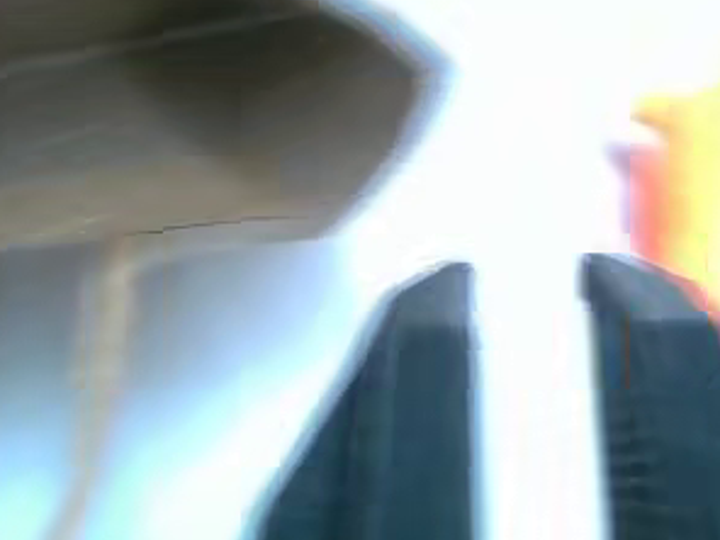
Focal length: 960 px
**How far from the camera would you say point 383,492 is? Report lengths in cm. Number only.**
6.7

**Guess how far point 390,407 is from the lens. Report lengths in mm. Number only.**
73

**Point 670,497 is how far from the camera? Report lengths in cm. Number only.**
6.5

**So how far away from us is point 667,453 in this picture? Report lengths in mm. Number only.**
67

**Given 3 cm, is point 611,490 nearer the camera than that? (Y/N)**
N.

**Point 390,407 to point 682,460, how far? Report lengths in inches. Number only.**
0.8

